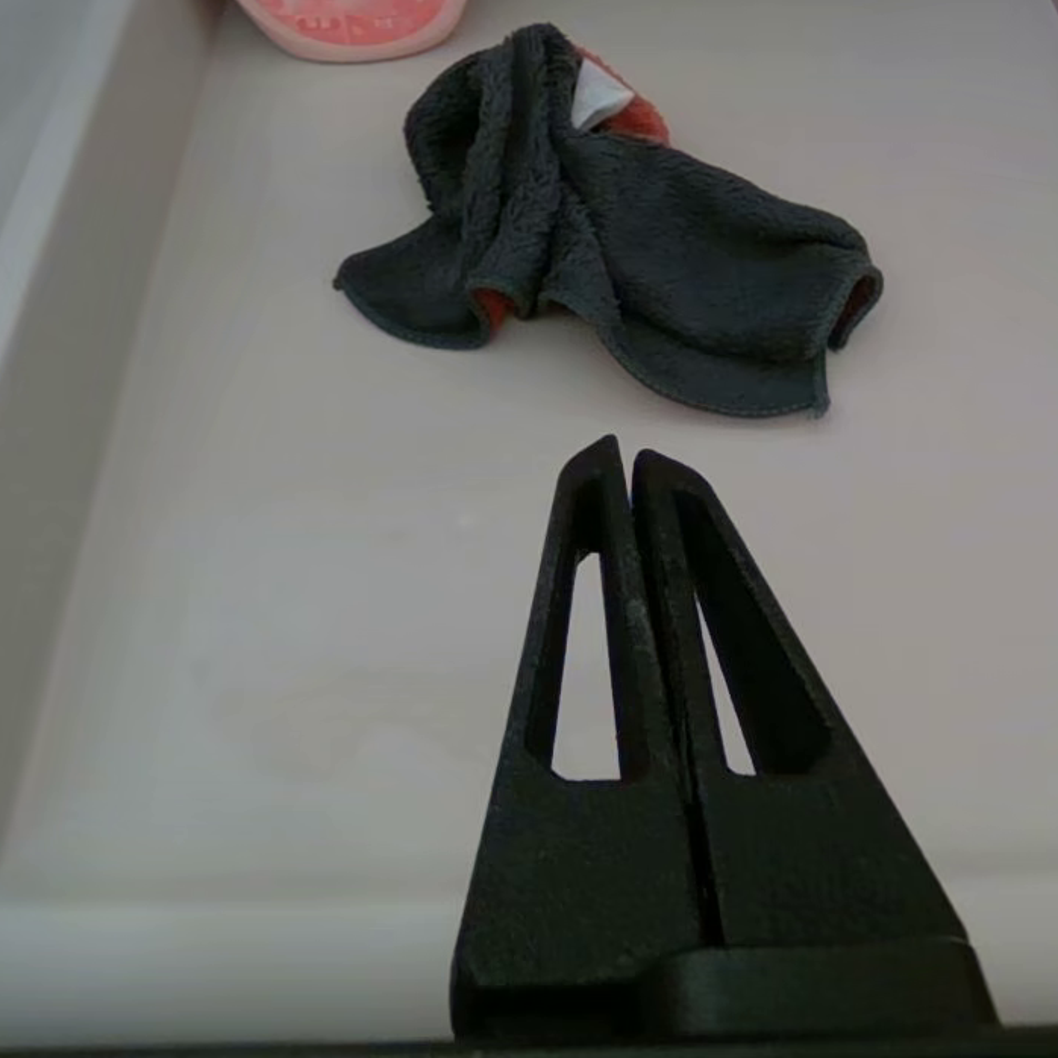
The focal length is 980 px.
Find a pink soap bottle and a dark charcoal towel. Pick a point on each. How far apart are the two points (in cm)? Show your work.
Pink soap bottle: pixel (343, 14), depth ≈ 36.3 cm
Dark charcoal towel: pixel (720, 279), depth ≈ 32.3 cm
Difference in the image plane ≈ 17.3 cm
Depth difference = 36.3 - 32.3 = 4.0 cm
Straight-line distance = √(difference in the image plane² + depth difference²) = √(17.3² + 4.0²) = 17.8 cm
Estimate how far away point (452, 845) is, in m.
0.25
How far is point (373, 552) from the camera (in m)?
0.30
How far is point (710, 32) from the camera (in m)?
0.42
